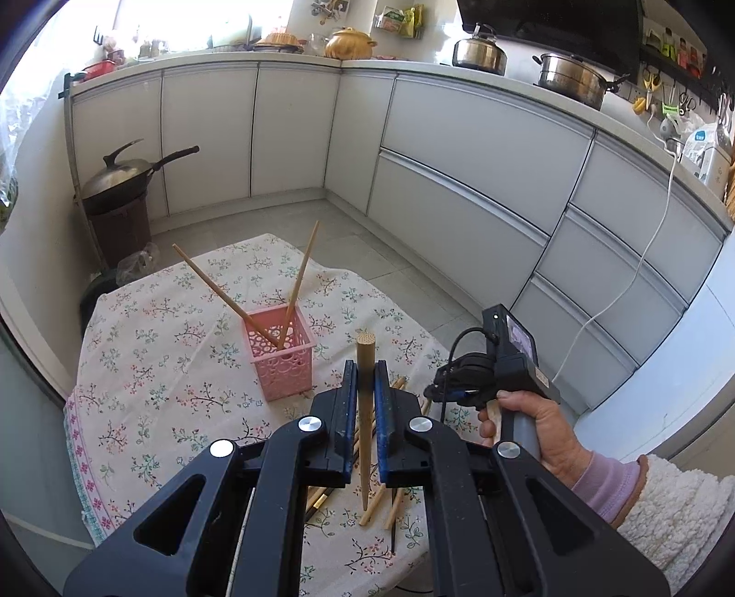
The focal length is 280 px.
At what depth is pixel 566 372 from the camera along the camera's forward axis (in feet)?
2.247

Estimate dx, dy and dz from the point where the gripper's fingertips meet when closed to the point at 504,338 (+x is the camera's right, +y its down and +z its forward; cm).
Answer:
(14.2, 0.5, 13.7)

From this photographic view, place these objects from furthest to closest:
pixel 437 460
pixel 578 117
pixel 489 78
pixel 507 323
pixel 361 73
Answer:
pixel 361 73, pixel 489 78, pixel 578 117, pixel 507 323, pixel 437 460

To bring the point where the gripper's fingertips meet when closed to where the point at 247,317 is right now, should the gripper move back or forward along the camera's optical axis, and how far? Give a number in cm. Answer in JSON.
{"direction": "forward", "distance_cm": 19.3}

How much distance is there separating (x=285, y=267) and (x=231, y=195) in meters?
0.876

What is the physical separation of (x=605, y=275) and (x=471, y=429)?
541mm

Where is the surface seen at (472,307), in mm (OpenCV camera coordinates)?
(375, 29, 969)

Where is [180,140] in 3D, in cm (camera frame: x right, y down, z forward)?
(-76.1, -64.7, 82.8)

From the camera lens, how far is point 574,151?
489 mm

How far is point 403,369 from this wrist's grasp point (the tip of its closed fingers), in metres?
0.319

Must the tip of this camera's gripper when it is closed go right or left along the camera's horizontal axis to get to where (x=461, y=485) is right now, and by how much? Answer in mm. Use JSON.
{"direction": "right", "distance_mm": 22}

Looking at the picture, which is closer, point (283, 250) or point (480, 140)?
point (283, 250)

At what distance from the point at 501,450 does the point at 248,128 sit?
1336mm

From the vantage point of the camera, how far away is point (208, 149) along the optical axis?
939 mm

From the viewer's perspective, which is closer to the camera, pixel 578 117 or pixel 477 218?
pixel 578 117

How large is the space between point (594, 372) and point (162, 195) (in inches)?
67.04

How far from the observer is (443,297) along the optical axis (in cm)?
104.0

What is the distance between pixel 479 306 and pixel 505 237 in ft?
0.900

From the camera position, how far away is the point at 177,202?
99.8 cm

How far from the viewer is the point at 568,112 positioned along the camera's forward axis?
1.458 ft

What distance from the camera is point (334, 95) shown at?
1.101m

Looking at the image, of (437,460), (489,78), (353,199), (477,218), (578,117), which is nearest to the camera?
(437,460)

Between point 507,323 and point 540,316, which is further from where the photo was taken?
point 540,316

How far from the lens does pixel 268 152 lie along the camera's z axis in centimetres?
112.9

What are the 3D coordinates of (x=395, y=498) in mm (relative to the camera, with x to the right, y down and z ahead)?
(33, 239, 278)

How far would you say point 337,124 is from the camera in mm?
1184

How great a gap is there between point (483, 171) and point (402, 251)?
1.691ft
